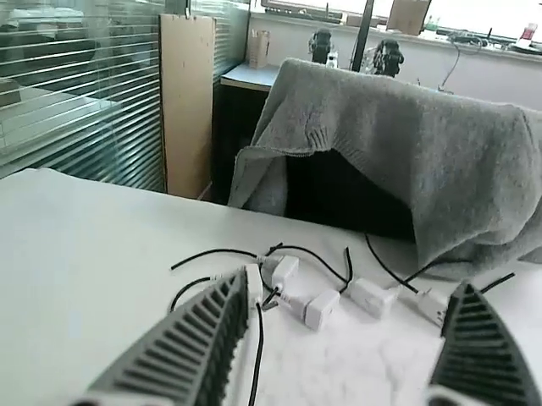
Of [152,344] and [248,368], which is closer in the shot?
[152,344]

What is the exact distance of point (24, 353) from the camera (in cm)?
33.9

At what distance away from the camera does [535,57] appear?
1877 mm

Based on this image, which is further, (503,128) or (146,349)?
(503,128)

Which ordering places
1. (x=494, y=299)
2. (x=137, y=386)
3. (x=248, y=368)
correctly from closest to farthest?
(x=137, y=386)
(x=248, y=368)
(x=494, y=299)

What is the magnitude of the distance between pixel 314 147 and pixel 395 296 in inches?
8.58

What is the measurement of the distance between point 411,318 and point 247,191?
0.281m

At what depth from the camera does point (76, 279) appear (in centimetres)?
41.9

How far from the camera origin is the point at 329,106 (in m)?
0.520

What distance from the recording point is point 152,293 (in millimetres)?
420

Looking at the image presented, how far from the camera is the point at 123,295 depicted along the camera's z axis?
1.350 ft

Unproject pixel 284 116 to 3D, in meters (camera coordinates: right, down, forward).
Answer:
(0.028, -0.115, 0.531)

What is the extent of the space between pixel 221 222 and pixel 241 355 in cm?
21.5

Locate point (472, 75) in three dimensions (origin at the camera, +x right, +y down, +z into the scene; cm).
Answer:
(105.6, -62.6, 195.2)

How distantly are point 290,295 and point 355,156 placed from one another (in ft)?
0.714

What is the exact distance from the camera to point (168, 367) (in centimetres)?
8.5

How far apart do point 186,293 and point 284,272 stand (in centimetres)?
11.5

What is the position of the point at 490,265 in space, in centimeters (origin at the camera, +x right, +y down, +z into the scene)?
(29.7, 8.6, 50.6)

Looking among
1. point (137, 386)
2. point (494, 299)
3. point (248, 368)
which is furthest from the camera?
point (494, 299)

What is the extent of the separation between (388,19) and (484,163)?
1654mm

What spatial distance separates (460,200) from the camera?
46.7 centimetres

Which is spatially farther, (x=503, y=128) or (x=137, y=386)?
(x=503, y=128)

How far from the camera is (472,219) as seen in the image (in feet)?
1.495
